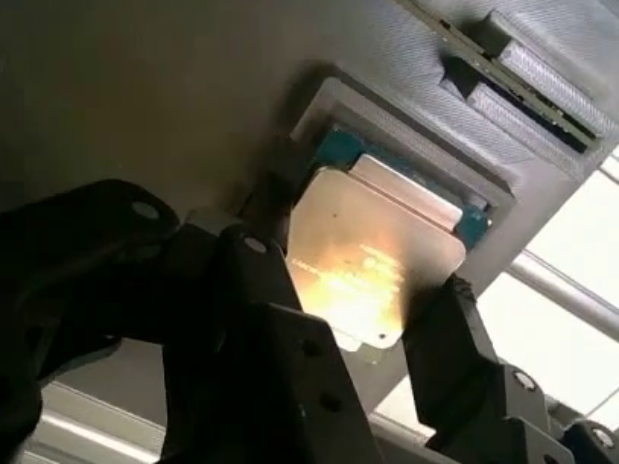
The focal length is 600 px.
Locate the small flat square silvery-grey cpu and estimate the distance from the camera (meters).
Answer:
(373, 235), 0.139 meters

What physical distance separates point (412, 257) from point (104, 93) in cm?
8.6

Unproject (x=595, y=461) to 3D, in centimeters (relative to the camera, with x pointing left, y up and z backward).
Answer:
(-5.1, -4.1, -10.1)

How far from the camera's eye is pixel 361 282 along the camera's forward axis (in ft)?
0.469

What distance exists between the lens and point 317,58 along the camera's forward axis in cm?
14.8

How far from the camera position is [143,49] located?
0.149m

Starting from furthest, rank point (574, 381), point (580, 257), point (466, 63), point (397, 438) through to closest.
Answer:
point (574, 381) > point (580, 257) > point (466, 63) > point (397, 438)

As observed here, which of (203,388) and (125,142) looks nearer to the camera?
(203,388)

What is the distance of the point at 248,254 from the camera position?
114mm

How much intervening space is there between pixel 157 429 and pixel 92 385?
0.033m

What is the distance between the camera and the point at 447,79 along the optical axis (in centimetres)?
14.9

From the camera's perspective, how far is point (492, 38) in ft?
0.444

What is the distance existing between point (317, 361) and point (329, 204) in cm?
5.7

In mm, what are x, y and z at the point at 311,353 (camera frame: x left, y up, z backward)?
(0, -18, -87)

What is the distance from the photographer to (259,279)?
0.348 feet

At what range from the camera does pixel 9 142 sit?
16.0cm

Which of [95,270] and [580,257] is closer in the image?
[95,270]

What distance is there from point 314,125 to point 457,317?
0.056 meters
